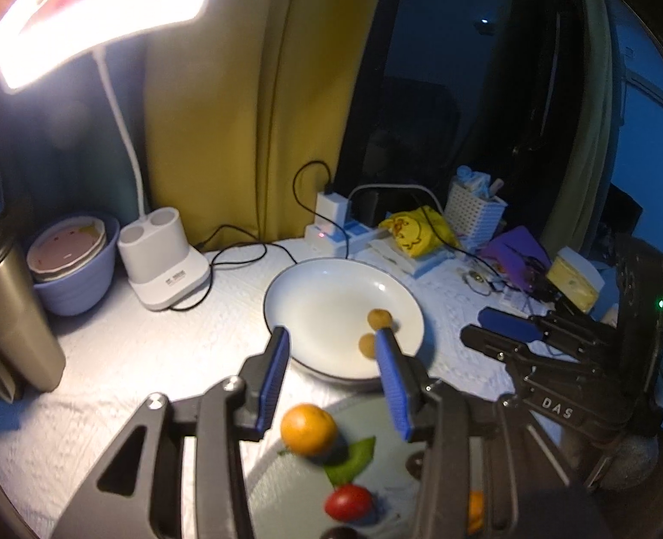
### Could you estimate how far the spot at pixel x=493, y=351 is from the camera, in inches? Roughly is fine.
6in

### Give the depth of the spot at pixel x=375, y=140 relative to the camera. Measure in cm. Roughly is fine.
46cm

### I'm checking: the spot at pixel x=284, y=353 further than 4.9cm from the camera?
yes

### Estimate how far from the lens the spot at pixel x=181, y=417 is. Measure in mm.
63mm

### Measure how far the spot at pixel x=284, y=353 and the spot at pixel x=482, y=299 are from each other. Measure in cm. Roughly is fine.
38cm

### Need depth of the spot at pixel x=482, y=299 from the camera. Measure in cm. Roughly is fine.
37cm

